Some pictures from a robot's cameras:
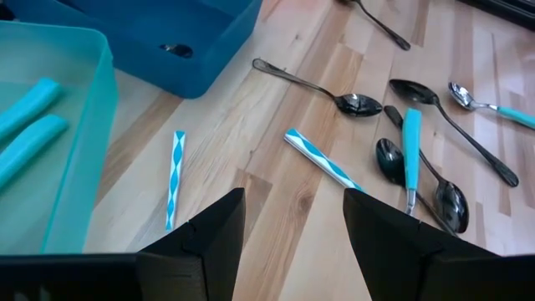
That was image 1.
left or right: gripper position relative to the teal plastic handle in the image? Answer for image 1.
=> left
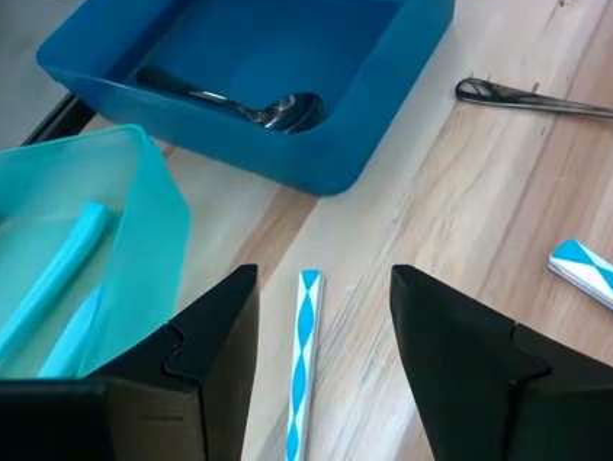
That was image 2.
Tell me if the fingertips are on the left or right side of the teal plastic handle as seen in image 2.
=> right
